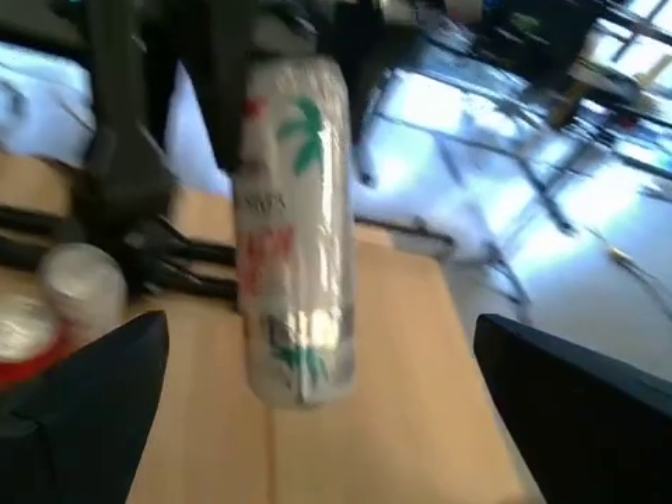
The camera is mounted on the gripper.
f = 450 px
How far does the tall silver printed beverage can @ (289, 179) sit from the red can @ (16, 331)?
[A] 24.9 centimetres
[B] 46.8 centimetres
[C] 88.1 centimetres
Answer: A
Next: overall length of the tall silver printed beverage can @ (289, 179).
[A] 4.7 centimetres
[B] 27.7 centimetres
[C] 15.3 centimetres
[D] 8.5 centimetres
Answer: C
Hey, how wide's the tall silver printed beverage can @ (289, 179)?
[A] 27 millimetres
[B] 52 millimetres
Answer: B
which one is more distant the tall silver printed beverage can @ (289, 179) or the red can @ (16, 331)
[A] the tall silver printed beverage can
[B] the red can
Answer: B
